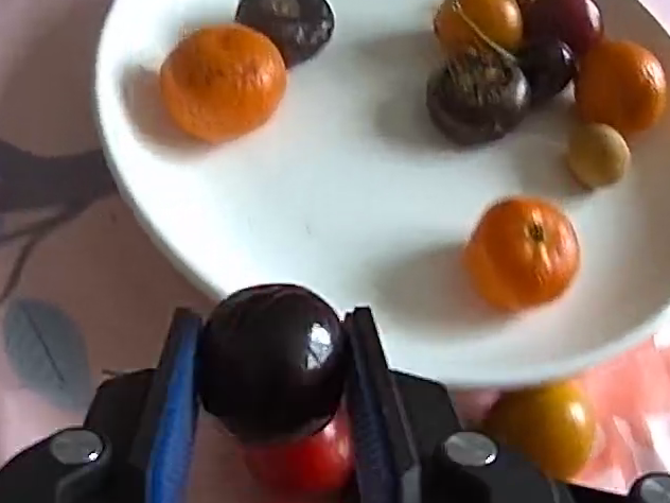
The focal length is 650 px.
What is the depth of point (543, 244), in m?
0.189
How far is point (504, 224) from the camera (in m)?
0.194
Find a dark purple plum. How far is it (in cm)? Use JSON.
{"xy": [270, 359], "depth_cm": 10.7}
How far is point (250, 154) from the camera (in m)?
0.241
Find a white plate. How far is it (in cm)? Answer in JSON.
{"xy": [355, 261], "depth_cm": 21.6}
